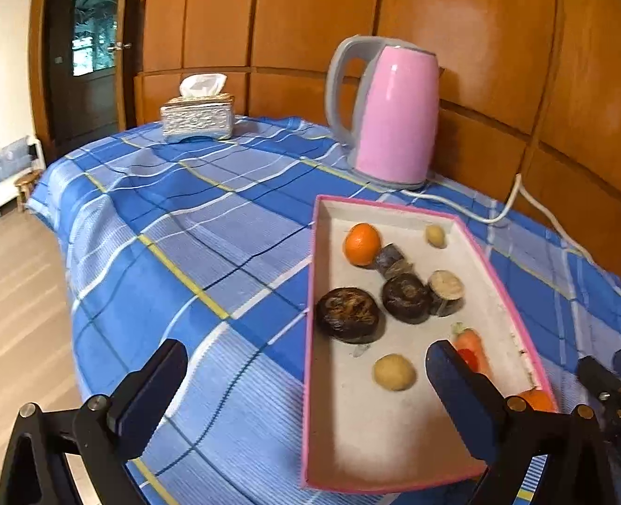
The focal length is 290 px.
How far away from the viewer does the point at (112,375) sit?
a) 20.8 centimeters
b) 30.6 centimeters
a)
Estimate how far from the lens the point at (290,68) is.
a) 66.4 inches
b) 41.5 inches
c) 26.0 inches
c)
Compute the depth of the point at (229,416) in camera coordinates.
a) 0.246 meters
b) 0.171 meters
b)
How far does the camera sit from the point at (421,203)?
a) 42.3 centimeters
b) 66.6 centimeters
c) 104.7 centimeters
a)
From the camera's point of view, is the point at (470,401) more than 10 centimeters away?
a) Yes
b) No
b)
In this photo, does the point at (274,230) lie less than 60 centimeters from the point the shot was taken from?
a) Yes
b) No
a)
